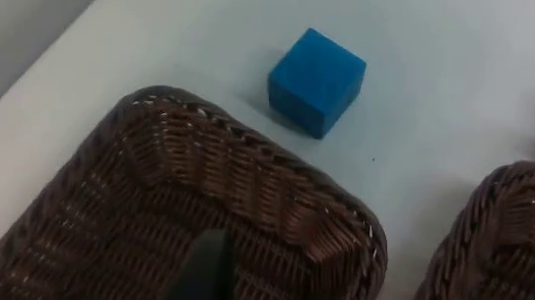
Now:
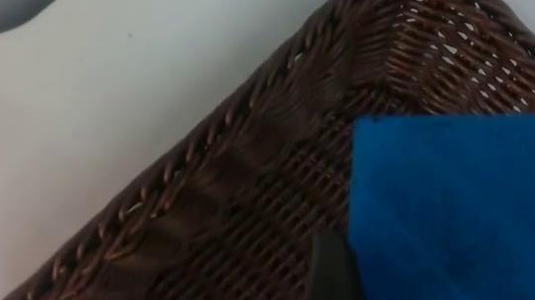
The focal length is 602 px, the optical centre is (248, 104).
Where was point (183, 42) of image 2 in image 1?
[26, 182]
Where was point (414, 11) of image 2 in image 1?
[164, 122]
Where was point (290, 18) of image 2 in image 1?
hidden
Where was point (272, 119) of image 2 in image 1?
[70, 219]
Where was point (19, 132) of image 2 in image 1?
out of view
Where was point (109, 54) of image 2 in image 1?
out of view
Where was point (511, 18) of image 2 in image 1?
[222, 114]
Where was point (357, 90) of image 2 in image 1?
[152, 188]
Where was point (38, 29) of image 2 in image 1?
out of view
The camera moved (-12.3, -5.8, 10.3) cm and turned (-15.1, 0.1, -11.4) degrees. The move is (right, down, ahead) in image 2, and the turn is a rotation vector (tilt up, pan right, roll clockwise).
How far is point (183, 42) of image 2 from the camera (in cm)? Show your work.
Same point in image 1: (26, 182)
Lens distortion: small
Corrected for the turn = (26, 182) rotated by (15.1, -0.1, 11.4) degrees = (27, -23)
Disparity in x = 27 − 183 = -156 px
Pixels from centre = 27 − 248 = -221 px
Depth = (focal length × move right − pixels from centre × move ahead) / disparity = (602 × (-12.3) − (-221) × 10.3) / (-156) = (-7404.6 − (-2276.3)) / (-156) = -5128.3 / (-156) = 32.9 cm
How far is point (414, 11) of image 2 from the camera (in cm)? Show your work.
Same point in image 1: (164, 122)
Lens distortion: small
Corrected for the turn = (164, 122) rotated by (15.1, -0.1, 11.4) degrees = (174, -56)
Disparity in x = 174 − 414 = -240 px
Pixels from centre = 174 − 248 = -74 px
Depth = (focal length × move right − pixels from centre × move ahead) / disparity = (602 × (-12.3) − (-74) × 10.3) / (-240) = (-7404.6 − (-762.2)) / (-240) = -6642.4 / (-240) = 27.7 cm
